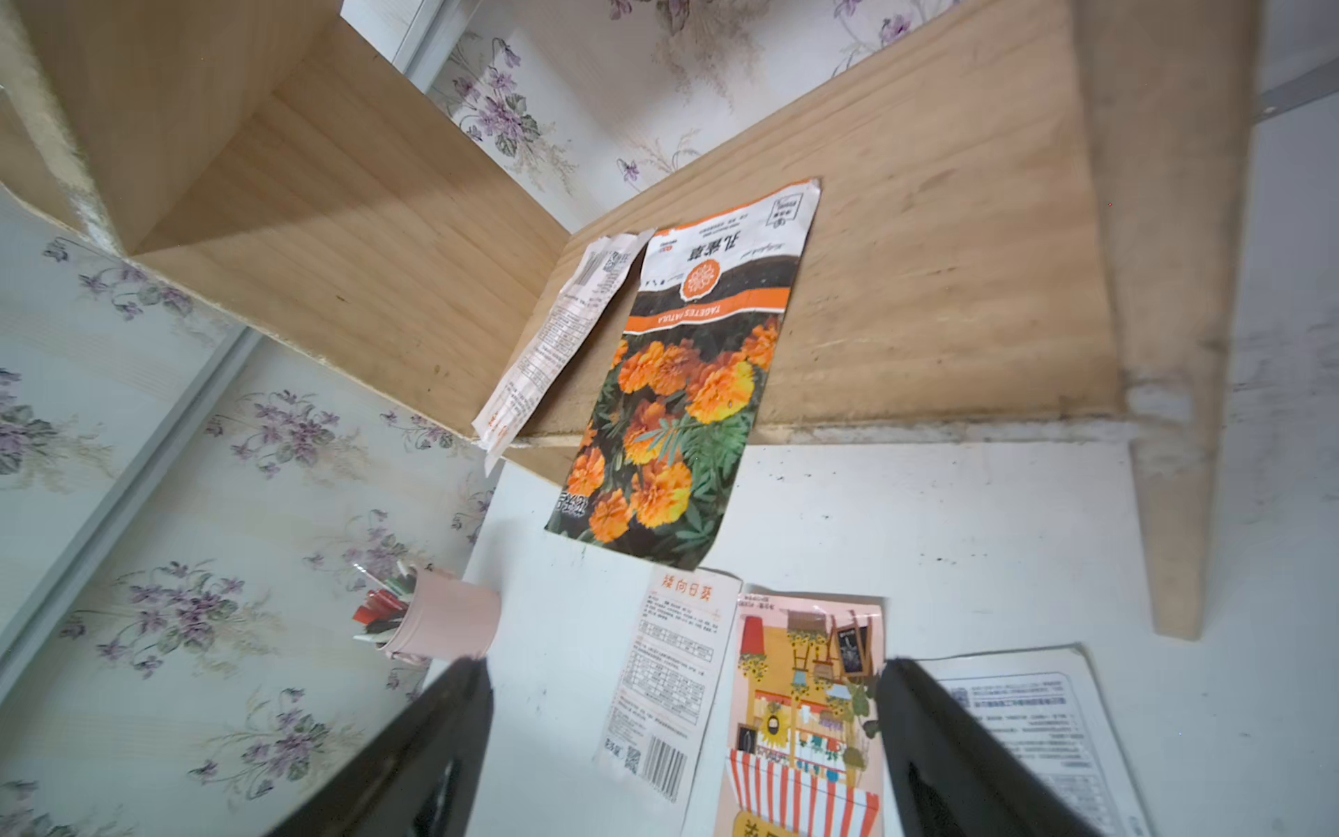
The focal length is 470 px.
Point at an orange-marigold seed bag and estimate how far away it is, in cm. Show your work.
Pixel: (682, 393)
Edges: (622, 552), (749, 206)
Apparent size = √((749 - 622)² + (552 - 206)²) = 369 px
Real size ≈ 17.0 cm
Distance = focal length · real size / apparent size = 470 · 17.0 / 369 = 21.7 cm
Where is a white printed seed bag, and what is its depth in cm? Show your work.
Pixel: (558, 335)
Edges: (484, 449), (625, 233)
Apparent size = √((625 - 484)² + (449 - 233)²) = 258 px
Real size ≈ 17.3 cm
Distance = focal length · real size / apparent size = 470 · 17.3 / 258 = 31.5 cm
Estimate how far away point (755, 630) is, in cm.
36.6
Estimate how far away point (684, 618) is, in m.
0.421
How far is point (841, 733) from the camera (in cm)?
30.0
